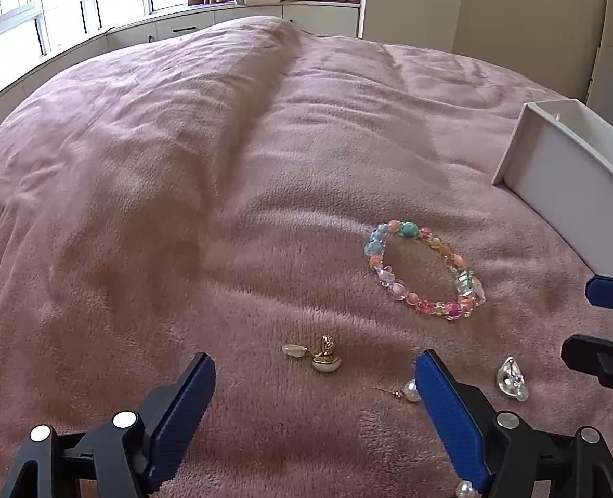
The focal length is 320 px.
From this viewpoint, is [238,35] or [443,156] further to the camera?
[238,35]

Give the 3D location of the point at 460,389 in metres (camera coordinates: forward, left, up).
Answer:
(0.082, -0.047, -0.042)

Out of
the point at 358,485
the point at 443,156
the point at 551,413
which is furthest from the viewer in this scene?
the point at 443,156

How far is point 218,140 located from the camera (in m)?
0.254

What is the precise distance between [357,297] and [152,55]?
695 millimetres

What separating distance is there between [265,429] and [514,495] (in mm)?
110

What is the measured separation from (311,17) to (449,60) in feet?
3.264

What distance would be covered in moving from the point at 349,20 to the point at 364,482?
1.662 meters

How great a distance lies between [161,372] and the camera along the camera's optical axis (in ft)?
0.457

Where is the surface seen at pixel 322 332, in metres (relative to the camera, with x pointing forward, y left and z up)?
(0.158, -0.008, -0.042)

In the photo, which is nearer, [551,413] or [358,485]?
[358,485]

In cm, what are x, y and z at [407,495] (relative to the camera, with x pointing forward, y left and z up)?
(10.7, -4.6, -11.1)

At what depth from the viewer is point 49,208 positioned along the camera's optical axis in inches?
7.76

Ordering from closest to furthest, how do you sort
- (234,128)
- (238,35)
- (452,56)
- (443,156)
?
(234,128)
(443,156)
(238,35)
(452,56)

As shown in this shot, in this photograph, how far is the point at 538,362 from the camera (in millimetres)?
159

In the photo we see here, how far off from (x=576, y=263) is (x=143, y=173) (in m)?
0.374

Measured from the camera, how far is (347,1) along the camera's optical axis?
122.2 centimetres

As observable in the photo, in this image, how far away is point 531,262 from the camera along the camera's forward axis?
0.682 ft

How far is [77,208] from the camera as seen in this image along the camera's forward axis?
7.12 inches

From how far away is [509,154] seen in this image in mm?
257

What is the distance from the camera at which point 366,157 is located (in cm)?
25.7

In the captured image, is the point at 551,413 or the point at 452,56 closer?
the point at 551,413

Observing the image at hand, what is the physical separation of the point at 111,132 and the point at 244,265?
0.204 m
